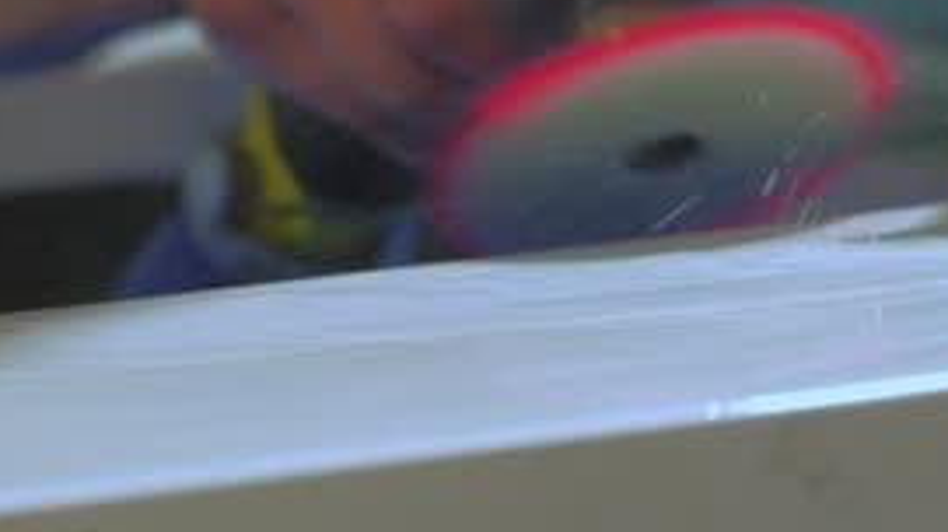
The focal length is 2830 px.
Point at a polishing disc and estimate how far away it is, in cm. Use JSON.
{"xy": [662, 131], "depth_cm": 59.1}
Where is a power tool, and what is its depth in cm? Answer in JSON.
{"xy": [575, 57], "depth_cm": 59.0}
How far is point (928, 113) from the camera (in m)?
0.61
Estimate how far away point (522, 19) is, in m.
0.62
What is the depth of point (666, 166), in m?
0.60
